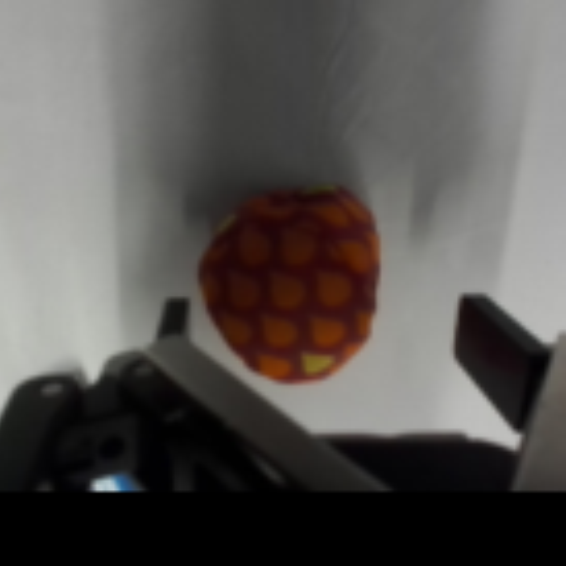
What distance is there between the spot at pixel x=369, y=43 and the spot at pixel x=146, y=262?
A) 173 millimeters B) 116 millimeters
Answer:
B
What distance is there between the spot at pixel x=506, y=192 and the spot at pixel x=35, y=150?
A) 85 millimeters B) 19 millimeters C) 41 millimeters D) 179 millimeters
Answer:
D
What distance is there between the spot at pixel x=555, y=39 and the spot at pixel x=373, y=328?
A) 68 millimeters B) 125 millimeters
Answer:
B
The spot at pixel x=506, y=192 is less than 100 millimeters from camera, true?
A) No B) Yes
Answer:
A
Tell me how far into the scene the spot at pixel x=146, y=262 sits, measured from the camera.
A) 192 millimeters B) 110 millimeters
Answer:
A
Report the depth value at the spot at pixel x=373, y=328.
A) 135 millimeters B) 213 millimeters
Answer:
B
